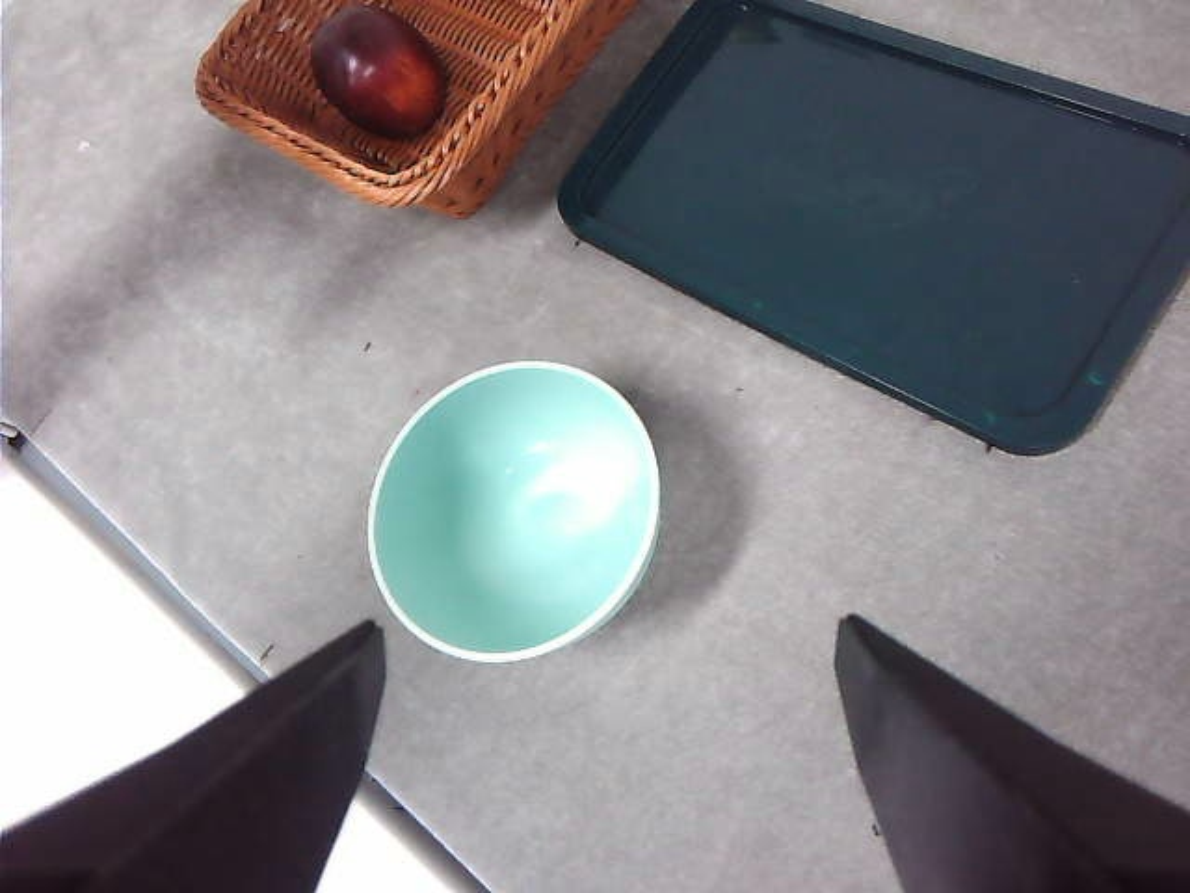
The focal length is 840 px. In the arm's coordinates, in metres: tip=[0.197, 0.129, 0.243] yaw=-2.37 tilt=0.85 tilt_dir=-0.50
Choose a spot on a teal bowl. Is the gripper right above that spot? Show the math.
Teal bowl: pixel (514, 506)
Going straight down, the gripper lands at: (794, 758)
Offset right in the picture ~ -0.115 m
Offset up in the picture ~ 0.107 m
Picture right, in the arm's axes = (cos(yaw), sin(yaw)) = (cos(-2.37), sin(-2.37)) = (-0.717, -0.697)
Picture up, in the arm's axes = (-sin(yaw), cos(yaw)) = (0.697, -0.717)
Move = offset right * picture right + offset up * picture up = -0.115 * (-0.717, -0.697) + 0.107 * (0.697, -0.717) = (0.157, 0.003) m
Goal = tip + move = (0.197, 0.129) + (0.157, 0.003) = (0.354, 0.132) m
Length of the move = sqrt(0.157**2 + 0.003**2) = 0.157 m
Lined up (within 0.02 m)? 0.157 >= 0.02, so no
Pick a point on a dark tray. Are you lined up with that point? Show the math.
Dark tray: pixel (956, 224)
Going straight down, the gripper lands at: (794, 758)
Offset right in the picture ~ 0.088 m
Offset up in the picture ~ 0.215 m
Picture right, in the arm's axes = (cos(yaw), sin(yaw)) = (cos(-2.37), sin(-2.37)) = (-0.717, -0.697)
Picture up, in the arm's axes = (-sin(yaw), cos(yaw)) = (0.697, -0.717)
Move = offset right * picture right + offset up * picture up = 0.088 * (-0.717, -0.697) + 0.215 * (0.697, -0.717) = (0.087, -0.215) m
Goal = tip + move = (0.197, 0.129) + (0.087, -0.215) = (0.284, -0.086) m
Length of the move = sqrt(0.087**2 + (-0.215)**2) = 0.232 m
Lined up (within 0.02 m)? 0.232 >= 0.02, so no
